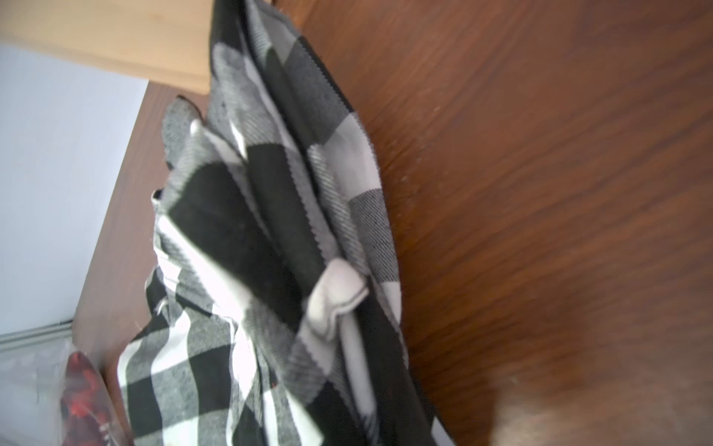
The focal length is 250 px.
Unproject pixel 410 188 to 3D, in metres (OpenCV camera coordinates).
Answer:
(0.029, -0.017, 0.137)

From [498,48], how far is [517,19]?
0.042 ft

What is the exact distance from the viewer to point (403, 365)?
6.8 centimetres

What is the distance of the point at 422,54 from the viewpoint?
0.139 meters

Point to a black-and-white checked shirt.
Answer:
(270, 231)

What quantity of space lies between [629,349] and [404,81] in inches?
5.79

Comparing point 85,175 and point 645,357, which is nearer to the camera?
point 645,357

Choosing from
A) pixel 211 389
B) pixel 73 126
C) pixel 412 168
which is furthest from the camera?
pixel 73 126

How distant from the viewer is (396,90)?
0.148m

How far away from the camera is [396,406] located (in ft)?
0.203

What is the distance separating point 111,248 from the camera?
0.431 m

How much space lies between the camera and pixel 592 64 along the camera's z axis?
0.324 ft

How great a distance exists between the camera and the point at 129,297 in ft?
1.201

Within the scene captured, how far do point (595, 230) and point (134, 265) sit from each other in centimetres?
50.4

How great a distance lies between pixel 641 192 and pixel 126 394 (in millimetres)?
349

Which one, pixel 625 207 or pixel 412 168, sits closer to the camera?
pixel 625 207

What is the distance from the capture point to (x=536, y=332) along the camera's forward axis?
10.1 cm

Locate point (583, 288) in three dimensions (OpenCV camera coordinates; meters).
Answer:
(0.085, 0.024, 0.095)
